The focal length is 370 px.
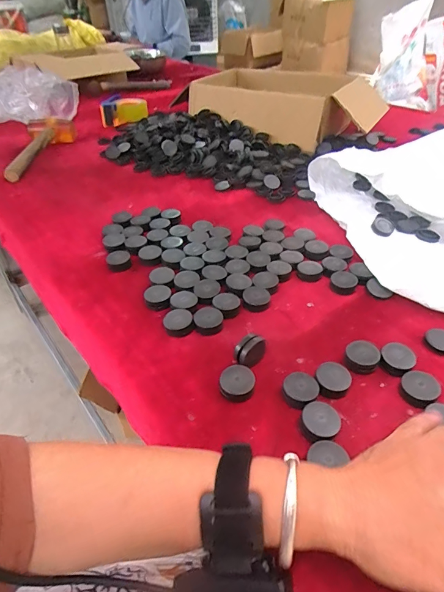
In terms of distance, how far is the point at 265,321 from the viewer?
430 mm

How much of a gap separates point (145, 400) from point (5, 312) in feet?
5.18

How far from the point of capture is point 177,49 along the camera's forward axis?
2019 mm

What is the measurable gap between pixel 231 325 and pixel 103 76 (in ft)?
4.38

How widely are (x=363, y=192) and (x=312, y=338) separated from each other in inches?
15.37

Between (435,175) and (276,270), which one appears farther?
(435,175)

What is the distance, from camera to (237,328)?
0.42 m

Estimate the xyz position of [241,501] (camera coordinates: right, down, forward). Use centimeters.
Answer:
(1.1, 11.8, 21.2)

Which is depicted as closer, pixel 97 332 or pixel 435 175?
pixel 97 332

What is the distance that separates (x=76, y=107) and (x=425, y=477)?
4.126 ft

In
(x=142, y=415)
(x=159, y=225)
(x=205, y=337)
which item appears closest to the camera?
(x=142, y=415)

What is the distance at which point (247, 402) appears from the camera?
1.128ft

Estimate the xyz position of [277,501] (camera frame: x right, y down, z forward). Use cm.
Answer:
(3.2, 11.7, 21.1)

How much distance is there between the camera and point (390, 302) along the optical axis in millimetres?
451

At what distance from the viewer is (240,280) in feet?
1.55

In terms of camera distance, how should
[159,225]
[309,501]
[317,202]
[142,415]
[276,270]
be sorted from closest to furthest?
1. [309,501]
2. [142,415]
3. [276,270]
4. [159,225]
5. [317,202]

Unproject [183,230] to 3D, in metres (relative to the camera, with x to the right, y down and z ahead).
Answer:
(-0.061, -0.103, 0.575)

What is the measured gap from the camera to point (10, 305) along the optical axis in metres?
1.63

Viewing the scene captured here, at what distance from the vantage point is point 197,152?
0.81m

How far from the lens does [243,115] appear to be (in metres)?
0.93

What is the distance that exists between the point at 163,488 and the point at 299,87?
1.15 meters

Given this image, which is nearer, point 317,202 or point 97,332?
point 97,332

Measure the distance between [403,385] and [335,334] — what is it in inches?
3.54
